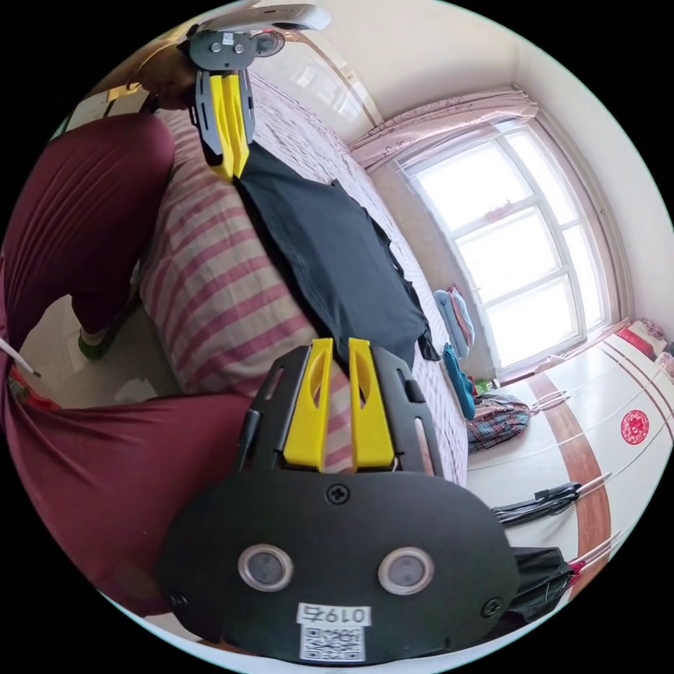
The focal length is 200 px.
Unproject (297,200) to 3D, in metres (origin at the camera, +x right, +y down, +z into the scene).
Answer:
(-0.075, -0.249, 0.290)

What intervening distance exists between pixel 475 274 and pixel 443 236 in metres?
0.68

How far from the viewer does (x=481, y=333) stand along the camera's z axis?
208.6 cm

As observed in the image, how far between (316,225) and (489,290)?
8.779 feet

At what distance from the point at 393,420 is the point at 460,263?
256.2 centimetres

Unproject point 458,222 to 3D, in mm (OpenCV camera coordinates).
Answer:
(1515, -1534, 1984)

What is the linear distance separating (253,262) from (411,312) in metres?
0.59

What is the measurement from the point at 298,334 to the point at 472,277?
106.46 inches

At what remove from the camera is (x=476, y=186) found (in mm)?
1688

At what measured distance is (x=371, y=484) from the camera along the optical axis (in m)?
0.05

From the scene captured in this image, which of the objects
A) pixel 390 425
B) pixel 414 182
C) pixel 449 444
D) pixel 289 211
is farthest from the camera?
pixel 414 182

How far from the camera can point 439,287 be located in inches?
84.13

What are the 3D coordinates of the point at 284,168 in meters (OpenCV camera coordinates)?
(-0.115, -0.362, 0.308)

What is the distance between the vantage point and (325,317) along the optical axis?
0.23 metres

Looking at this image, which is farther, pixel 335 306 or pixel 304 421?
pixel 335 306

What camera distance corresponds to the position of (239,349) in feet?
0.66

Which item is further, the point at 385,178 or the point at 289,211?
the point at 385,178

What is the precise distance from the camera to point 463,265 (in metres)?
2.00

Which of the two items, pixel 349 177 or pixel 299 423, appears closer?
pixel 299 423

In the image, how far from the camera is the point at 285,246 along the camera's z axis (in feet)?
0.70

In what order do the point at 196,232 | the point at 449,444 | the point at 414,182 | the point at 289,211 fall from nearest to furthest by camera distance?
the point at 196,232
the point at 289,211
the point at 449,444
the point at 414,182

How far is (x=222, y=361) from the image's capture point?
205mm

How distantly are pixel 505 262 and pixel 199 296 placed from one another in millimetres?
2995
